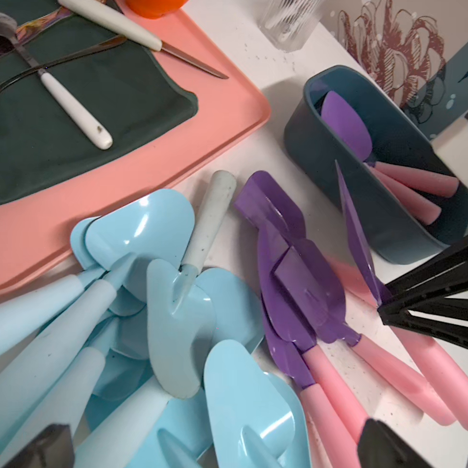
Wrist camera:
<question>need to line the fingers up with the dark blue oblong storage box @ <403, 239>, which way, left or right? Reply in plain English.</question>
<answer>It's right for the dark blue oblong storage box @ <403, 239>.</answer>
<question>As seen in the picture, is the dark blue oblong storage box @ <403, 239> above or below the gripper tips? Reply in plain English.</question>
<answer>In the picture, the dark blue oblong storage box @ <403, 239> is above the gripper tips.</answer>
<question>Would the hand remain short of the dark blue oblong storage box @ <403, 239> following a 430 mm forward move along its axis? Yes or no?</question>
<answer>No.</answer>
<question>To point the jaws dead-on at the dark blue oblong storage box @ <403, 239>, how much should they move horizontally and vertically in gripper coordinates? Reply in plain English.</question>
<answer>Aligning the claw with the dark blue oblong storage box @ <403, 239> in the gripper frame takes 204 mm right and 61 mm down.</answer>
